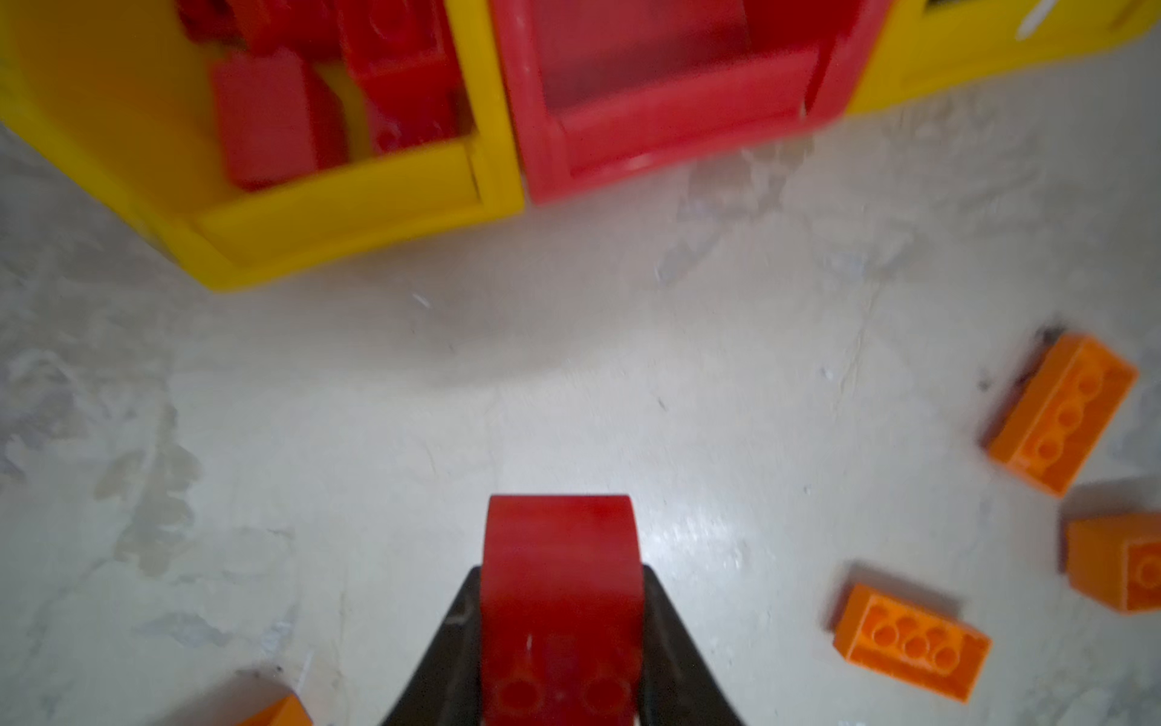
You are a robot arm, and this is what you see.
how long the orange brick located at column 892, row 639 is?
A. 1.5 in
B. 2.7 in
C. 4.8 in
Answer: B.
